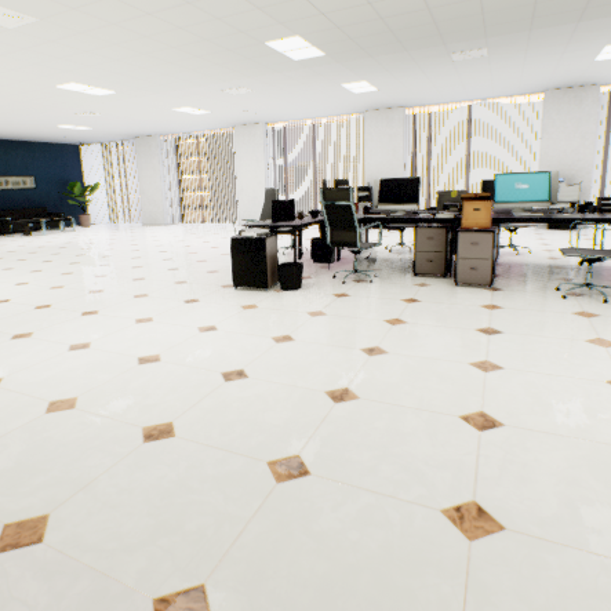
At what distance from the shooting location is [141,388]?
281 centimetres

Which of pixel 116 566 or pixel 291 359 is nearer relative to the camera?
pixel 116 566

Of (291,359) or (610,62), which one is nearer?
(291,359)

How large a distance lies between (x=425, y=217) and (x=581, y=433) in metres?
3.86

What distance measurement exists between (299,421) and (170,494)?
0.78 m

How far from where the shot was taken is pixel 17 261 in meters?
8.04

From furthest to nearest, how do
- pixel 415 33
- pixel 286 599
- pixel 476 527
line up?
pixel 415 33, pixel 476 527, pixel 286 599

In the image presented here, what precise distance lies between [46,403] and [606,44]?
26.9 feet

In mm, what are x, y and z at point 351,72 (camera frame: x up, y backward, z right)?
(3867, -7054, 735)

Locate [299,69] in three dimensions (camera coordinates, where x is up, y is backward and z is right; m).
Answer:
(3.74, -6.68, -0.10)

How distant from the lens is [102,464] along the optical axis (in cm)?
206

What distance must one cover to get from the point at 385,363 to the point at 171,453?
1.59 metres

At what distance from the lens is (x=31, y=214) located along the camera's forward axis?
13.9 m

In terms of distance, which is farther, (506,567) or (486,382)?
(486,382)

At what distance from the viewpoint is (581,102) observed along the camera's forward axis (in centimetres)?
954

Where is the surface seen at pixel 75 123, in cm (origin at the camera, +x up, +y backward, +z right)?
(472, -1061, -596)

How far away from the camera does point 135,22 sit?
4347mm

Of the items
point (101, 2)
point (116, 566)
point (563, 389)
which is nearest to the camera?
point (116, 566)

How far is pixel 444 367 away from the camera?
3.07 m

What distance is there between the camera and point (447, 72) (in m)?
7.46

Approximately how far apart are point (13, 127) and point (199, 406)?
473 inches

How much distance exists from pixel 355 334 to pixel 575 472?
191cm

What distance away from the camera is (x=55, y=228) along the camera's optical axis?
15007 millimetres
